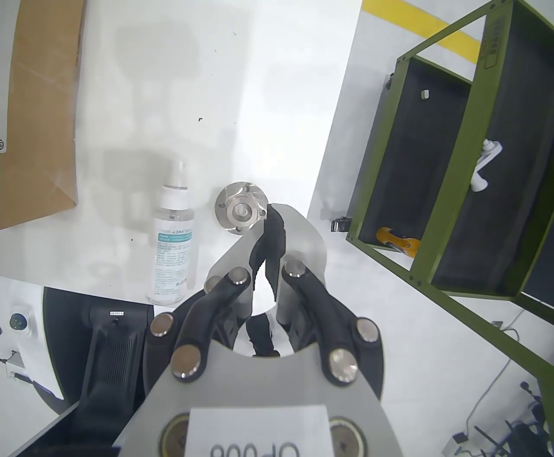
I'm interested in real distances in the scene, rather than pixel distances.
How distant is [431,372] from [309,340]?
5.793ft

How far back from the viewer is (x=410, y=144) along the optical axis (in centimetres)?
69.9

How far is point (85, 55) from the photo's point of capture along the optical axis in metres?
0.171

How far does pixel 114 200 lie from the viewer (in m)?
0.208

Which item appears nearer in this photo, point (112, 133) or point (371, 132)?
point (112, 133)

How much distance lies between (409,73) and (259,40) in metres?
0.721

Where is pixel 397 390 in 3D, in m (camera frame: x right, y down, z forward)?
(0.790, 1.040, 1.196)

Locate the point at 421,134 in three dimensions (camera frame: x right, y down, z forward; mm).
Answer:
(534, -307, 695)

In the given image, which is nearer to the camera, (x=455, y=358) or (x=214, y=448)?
(x=214, y=448)

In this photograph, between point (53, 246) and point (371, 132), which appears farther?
point (371, 132)

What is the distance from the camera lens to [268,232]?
11.6cm

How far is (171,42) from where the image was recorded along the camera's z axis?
0.178m

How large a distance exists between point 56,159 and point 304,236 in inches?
8.78

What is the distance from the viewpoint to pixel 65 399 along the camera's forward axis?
1.813 ft

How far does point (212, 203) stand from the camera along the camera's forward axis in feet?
0.716

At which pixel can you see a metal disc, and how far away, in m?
(241, 210), 0.203 m

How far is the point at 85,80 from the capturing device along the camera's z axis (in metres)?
0.177

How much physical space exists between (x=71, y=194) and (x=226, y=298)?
221mm
